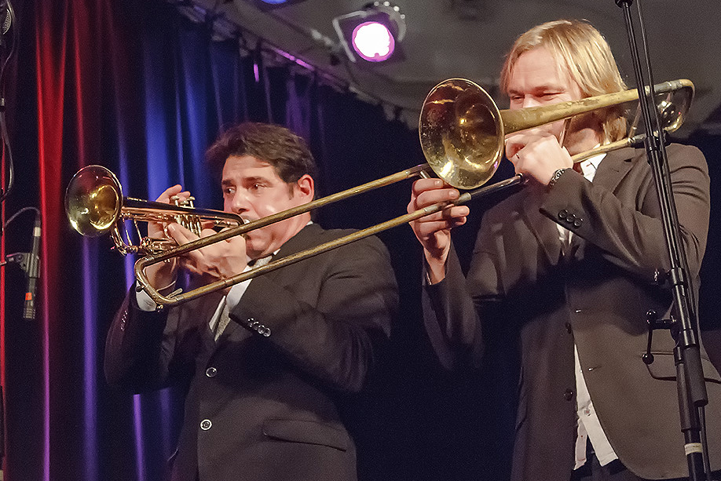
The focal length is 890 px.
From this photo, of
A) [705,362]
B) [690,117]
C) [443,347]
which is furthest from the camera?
[690,117]

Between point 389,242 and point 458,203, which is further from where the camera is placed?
point 389,242

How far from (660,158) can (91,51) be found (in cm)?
246

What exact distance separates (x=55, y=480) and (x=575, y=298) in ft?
6.40

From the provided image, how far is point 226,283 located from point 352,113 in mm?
1357

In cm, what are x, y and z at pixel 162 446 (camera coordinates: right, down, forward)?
(-74, 77, 332)

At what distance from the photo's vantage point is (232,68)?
376 centimetres

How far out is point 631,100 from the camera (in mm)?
2473

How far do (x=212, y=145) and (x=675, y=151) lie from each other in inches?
64.2

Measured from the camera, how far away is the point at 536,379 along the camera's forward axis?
2355mm

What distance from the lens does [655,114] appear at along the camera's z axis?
2062 mm

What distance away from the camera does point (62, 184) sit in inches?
134

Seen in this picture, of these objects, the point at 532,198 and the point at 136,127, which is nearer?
the point at 532,198

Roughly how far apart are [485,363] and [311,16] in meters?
1.66

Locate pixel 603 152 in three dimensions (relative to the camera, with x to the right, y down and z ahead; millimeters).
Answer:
(677, -245, 2490)

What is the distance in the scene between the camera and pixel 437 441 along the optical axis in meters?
3.20

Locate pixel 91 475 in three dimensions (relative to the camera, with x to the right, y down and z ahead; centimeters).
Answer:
(-96, 84, 317)

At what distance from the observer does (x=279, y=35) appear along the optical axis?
3.81 m

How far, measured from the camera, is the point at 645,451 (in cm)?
210

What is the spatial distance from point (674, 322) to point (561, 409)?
0.43 metres

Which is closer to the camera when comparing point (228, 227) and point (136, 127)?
point (228, 227)

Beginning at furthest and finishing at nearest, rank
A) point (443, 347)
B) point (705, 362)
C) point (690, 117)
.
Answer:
point (690, 117) → point (443, 347) → point (705, 362)

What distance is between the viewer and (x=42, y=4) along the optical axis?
3.55 meters
